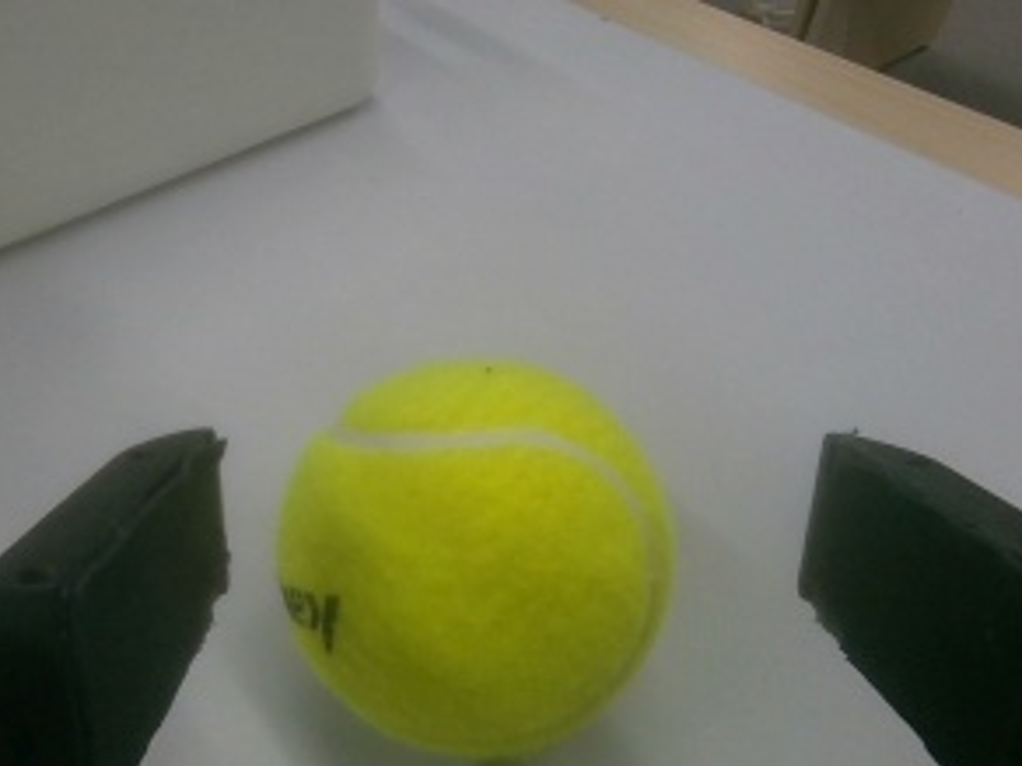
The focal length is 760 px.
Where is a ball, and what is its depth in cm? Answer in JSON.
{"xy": [484, 557], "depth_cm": 10.3}
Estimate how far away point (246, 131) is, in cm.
26.5
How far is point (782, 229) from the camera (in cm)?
24.8
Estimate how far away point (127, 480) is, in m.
0.08
